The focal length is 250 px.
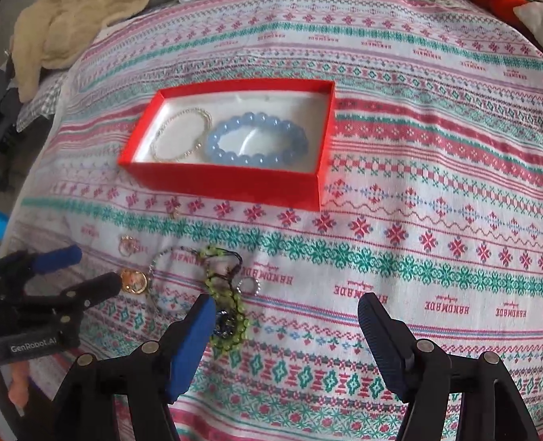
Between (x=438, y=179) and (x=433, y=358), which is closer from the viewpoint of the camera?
(x=433, y=358)

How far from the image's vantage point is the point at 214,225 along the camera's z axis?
20.6cm

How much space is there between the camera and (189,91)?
213 mm

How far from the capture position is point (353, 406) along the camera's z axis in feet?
0.426

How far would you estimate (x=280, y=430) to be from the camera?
0.415 ft

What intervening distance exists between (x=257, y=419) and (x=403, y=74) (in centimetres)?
36.8

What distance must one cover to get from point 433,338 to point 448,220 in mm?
95

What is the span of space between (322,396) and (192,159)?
0.680ft

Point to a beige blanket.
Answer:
[74,11]

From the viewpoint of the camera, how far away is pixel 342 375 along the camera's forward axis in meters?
0.144

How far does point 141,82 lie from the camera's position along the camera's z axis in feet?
0.952

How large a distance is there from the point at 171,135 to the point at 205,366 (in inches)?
8.15

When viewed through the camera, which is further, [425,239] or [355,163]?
[355,163]

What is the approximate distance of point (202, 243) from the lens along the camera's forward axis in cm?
20.4

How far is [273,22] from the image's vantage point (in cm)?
27.7

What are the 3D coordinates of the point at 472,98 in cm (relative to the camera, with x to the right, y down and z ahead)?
(23.7, -15.3, 19.8)

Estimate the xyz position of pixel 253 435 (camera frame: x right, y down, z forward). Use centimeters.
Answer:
(-1.6, 15.3, 12.7)

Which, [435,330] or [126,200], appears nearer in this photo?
[435,330]
